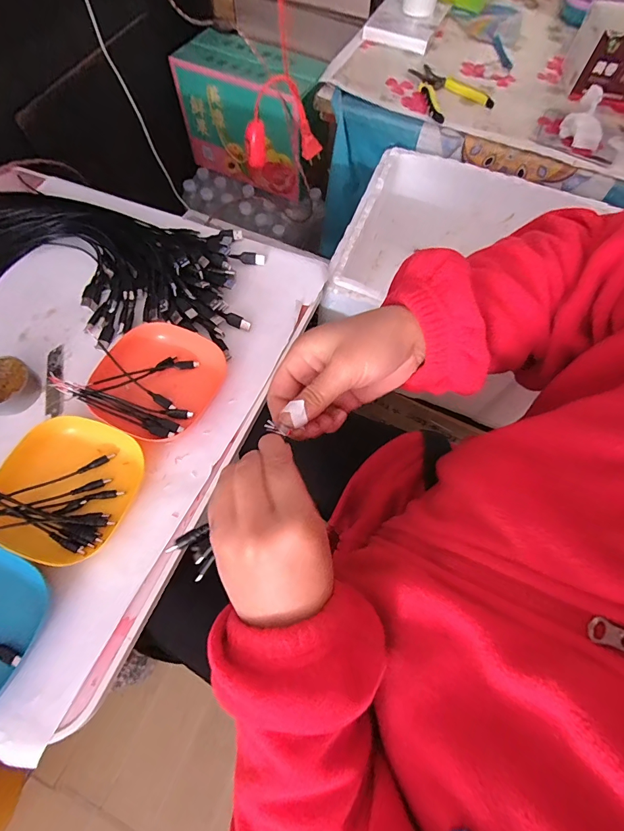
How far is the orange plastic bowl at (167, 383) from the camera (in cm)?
45.1
